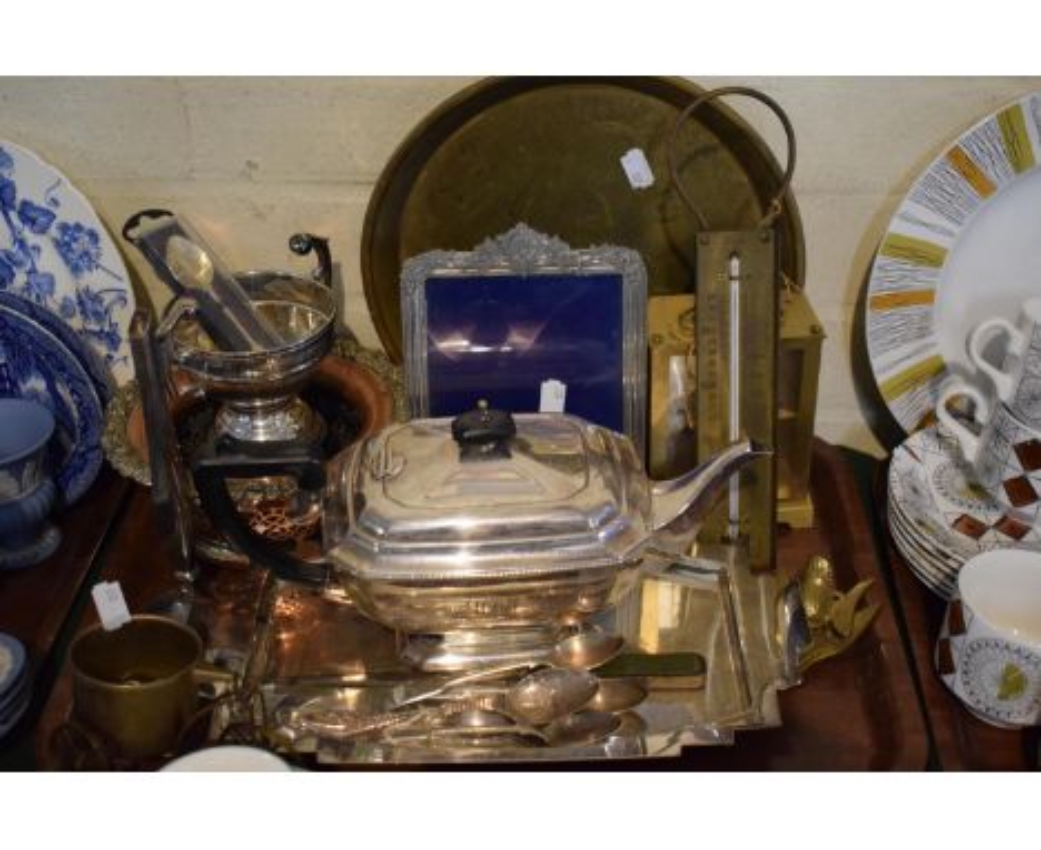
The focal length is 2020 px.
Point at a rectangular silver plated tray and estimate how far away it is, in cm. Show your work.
Position in the image: (646, 624)
Endpoints: (245, 682), (779, 659)
Span in pixels = √((779 - 245)² + (682 - 659)²) = 534 px
Actual span ≈ 30.8 cm
Depth = focal length × actual span / span in pixels = 2020 × 30.8 / 534 = 116.5 cm
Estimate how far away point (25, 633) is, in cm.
120.7
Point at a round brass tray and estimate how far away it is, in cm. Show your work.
Position in the image: (570, 181)
Endpoints: (370, 199), (775, 163)
Span in pixels = √((775 - 370)² + (199 - 163)²) = 407 px
Actual span ≈ 25.5 cm
Depth = focal length × actual span / span in pixels = 2020 × 25.5 / 407 = 126.6 cm
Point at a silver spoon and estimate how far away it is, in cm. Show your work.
Position in the image: (559, 657)
Endpoints: (394, 706), (623, 639)
Span in pixels = √((623 - 394)² + (706 - 639)²) = 239 px
Actual span ≈ 13.5 cm
Depth = focal length × actual span / span in pixels = 2020 × 13.5 / 239 = 114.1 cm
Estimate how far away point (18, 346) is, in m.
1.27
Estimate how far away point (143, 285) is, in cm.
134.4
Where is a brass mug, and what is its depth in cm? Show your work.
Position in the image: (136, 684)
Endpoints: (125, 757), (147, 615)
Span in pixels = √((147 - 125)² + (757 - 615)²) = 144 px
Actual span ≈ 7.9 cm
Depth = focal length × actual span / span in pixels = 2020 × 7.9 / 144 = 110.8 cm
